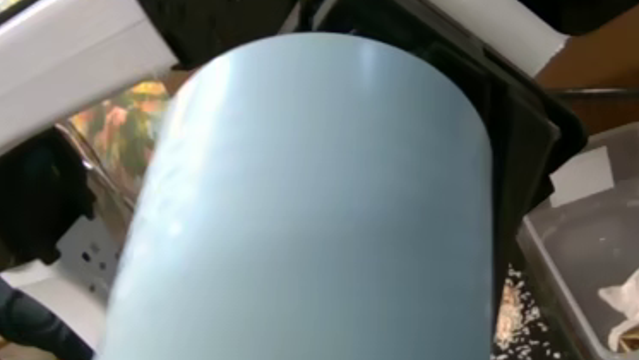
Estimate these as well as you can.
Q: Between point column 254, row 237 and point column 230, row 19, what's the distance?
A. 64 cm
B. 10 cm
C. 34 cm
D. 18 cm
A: D. 18 cm
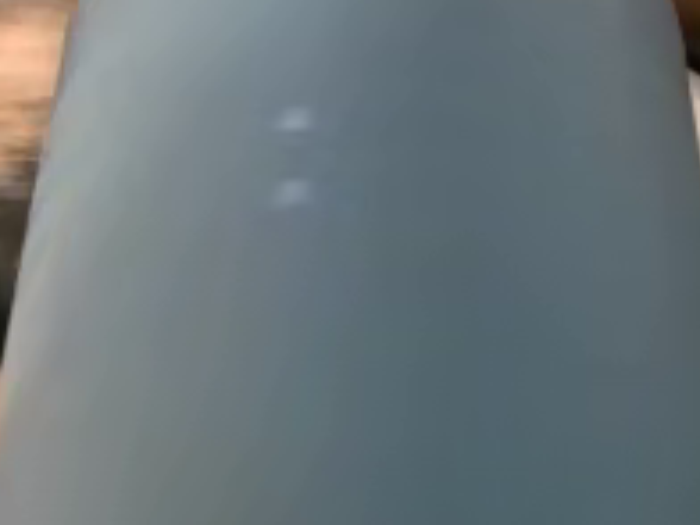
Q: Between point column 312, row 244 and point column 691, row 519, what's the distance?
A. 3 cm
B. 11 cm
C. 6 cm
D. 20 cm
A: A. 3 cm
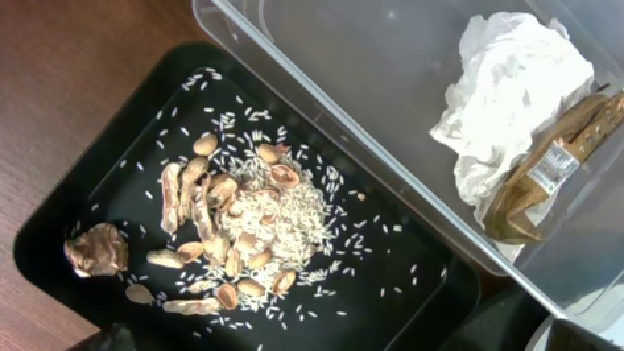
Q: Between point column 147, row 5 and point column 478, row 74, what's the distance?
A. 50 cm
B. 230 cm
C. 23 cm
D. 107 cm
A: C. 23 cm
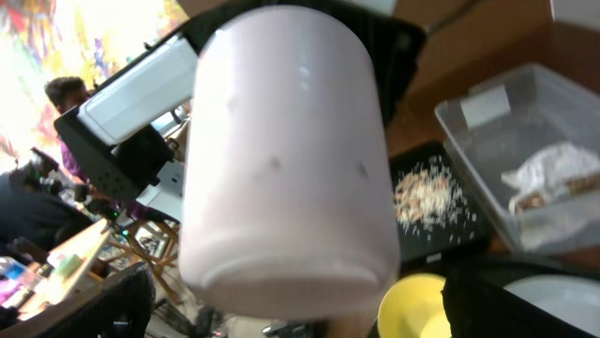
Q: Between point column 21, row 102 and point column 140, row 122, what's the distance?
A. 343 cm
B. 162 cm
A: A. 343 cm
